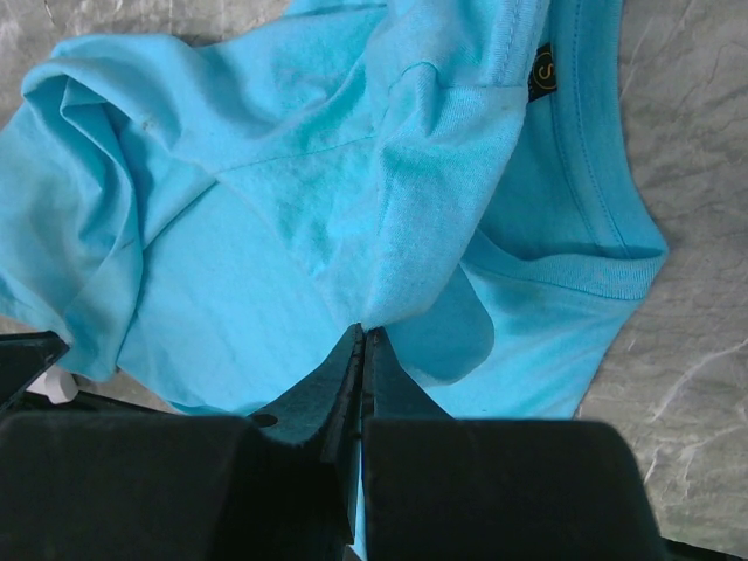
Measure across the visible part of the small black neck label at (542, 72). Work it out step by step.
Real size ≈ 1.8 cm
Edges: (542, 46), (542, 96)
Size in the image = 96 − 46 = 50 px
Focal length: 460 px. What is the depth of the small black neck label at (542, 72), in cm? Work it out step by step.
Distance from the camera = focal length × real size / size in the image = 460 × 1.8 / 50 = 16.6 cm
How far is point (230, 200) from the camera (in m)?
0.267
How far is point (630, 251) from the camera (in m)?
0.183
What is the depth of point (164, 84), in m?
0.217
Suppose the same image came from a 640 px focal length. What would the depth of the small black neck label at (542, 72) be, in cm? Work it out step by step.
Distance from the camera = focal length × real size / size in the image = 640 × 1.8 / 50 = 23.0 cm
